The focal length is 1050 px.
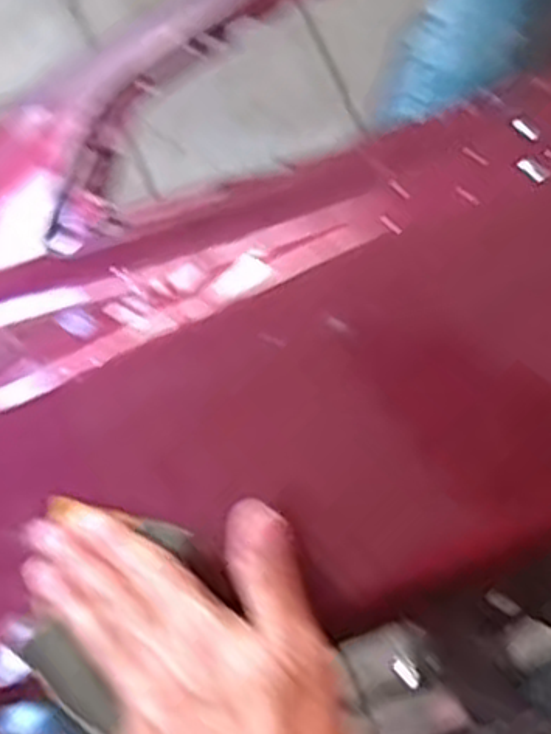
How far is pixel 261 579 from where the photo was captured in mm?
493

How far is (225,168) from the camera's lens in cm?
136.0

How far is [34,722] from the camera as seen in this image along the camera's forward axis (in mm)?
607

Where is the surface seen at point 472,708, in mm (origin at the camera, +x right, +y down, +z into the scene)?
(93, 160, 561)

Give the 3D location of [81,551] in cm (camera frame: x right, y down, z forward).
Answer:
(-9.8, 9.0, 54.6)

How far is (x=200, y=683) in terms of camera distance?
1.601 feet

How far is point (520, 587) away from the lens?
561mm

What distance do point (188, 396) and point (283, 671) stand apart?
277 millimetres

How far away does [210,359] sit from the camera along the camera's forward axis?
2.354 ft

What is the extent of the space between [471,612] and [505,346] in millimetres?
287

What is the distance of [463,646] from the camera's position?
1.836ft

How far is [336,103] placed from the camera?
1.42 metres

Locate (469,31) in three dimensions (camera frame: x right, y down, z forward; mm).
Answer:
(109, -187, 578)

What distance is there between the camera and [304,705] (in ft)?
1.55
